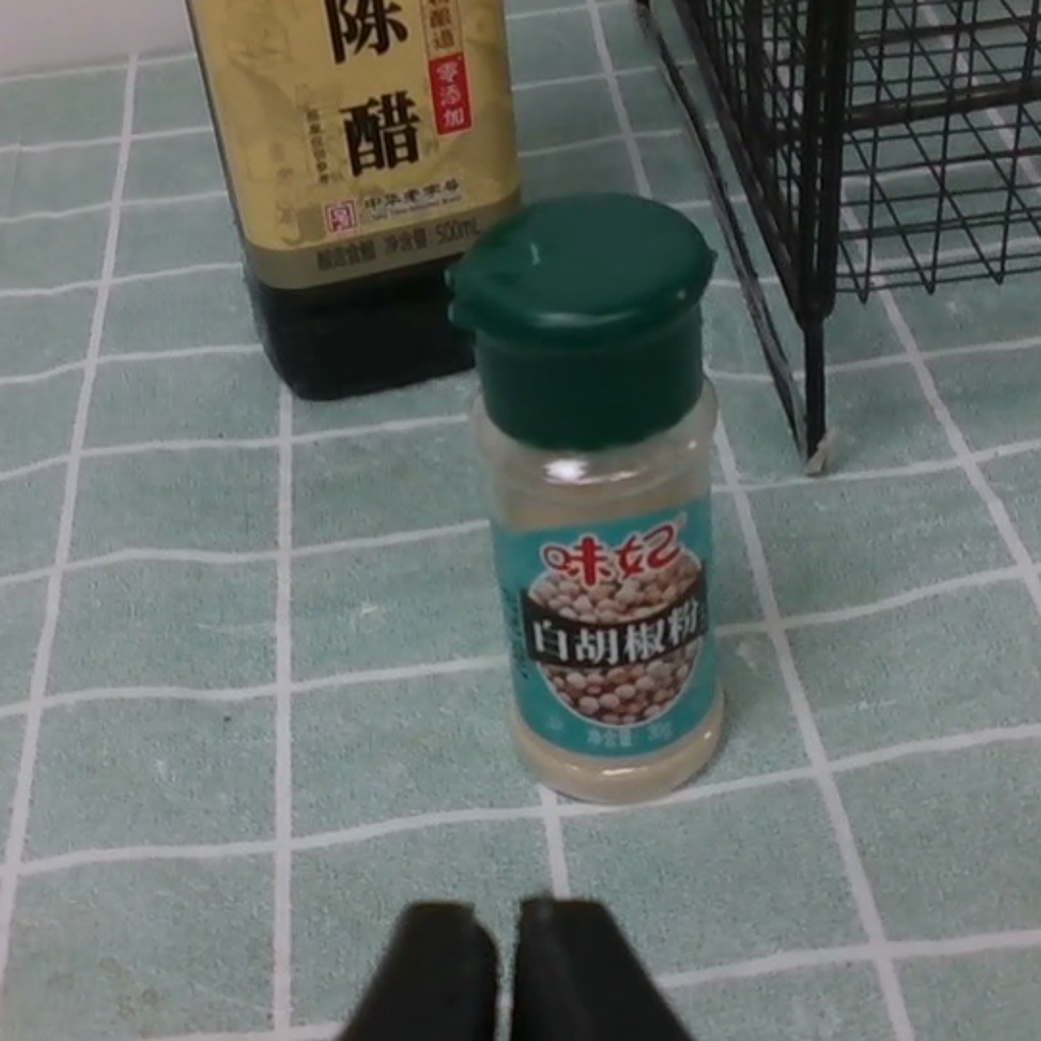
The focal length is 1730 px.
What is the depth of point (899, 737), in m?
0.31
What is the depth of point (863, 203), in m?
0.44
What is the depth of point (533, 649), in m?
0.29
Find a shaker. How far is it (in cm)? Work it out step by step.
Location: (599, 501)
Opposite edges: (490, 501), (710, 495)
Size in the image = √((710 − 490)² + (501 − 495)²) = 220 px
Real size ≈ 3.4 cm
Distance from the camera = focal length × real size / size in the image = 1730 × 3.4 / 220 = 26.7 cm
